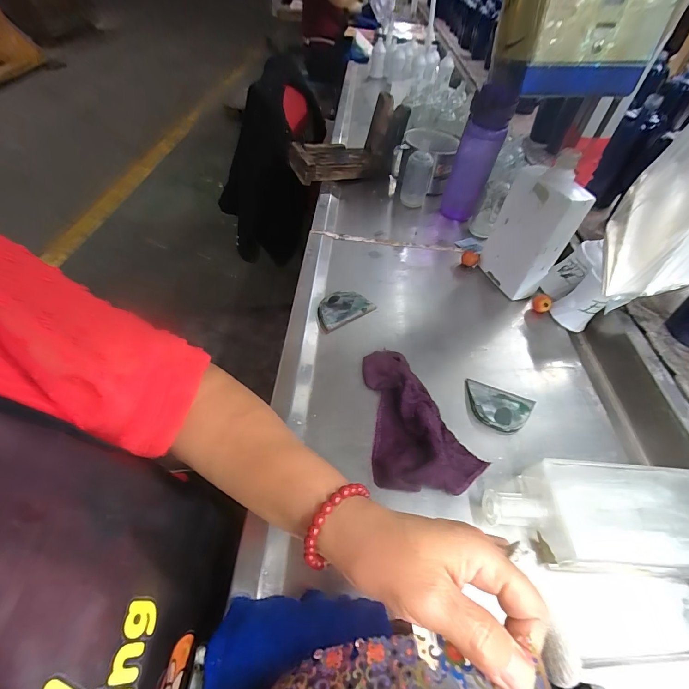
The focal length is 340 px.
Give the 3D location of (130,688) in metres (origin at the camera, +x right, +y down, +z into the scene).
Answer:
(-0.116, 0.187, 0.187)

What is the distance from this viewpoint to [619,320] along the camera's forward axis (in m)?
0.508

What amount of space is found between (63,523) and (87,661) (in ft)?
0.228

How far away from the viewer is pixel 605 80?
41.7cm

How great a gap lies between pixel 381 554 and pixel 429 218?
0.691 meters

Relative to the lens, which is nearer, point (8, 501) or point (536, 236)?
point (8, 501)

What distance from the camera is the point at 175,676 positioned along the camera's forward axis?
0.245 m

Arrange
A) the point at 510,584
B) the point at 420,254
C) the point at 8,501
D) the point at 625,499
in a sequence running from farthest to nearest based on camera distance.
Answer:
the point at 420,254, the point at 625,499, the point at 510,584, the point at 8,501

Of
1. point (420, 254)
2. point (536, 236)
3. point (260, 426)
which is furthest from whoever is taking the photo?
point (420, 254)

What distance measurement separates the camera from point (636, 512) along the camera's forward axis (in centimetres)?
31.9

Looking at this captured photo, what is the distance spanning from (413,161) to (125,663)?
2.581ft

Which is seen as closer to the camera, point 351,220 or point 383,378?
point 383,378

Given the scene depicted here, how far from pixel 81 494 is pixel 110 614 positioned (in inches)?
2.63

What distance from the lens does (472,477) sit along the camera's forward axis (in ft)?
1.200

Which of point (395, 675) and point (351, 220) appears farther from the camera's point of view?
point (351, 220)

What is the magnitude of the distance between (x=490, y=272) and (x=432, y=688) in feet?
1.841

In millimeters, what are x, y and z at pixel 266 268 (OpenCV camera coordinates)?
(-374, -361, 1648)

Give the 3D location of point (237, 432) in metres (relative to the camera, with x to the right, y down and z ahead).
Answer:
(-0.084, 0.069, 0.271)

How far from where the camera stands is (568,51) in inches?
15.45

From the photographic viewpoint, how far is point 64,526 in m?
0.179

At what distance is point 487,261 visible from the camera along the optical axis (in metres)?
0.611

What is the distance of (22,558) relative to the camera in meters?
0.160
